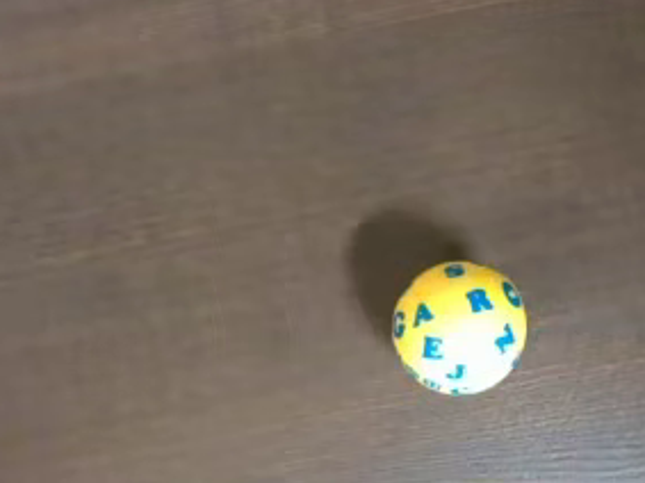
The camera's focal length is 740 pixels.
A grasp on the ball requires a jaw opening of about 2.5 inches.
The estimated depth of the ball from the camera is 13.5 inches.
